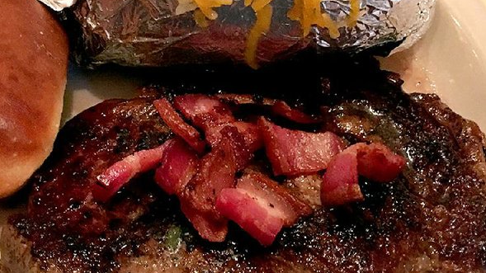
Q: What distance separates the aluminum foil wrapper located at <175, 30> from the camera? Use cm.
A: Approx. 33.2 cm
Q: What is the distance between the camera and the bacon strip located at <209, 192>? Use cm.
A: Approx. 29.4 cm
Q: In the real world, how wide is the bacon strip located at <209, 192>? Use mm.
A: Approx. 16 mm
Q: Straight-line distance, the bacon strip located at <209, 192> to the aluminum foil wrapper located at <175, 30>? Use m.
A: Approx. 0.072 m
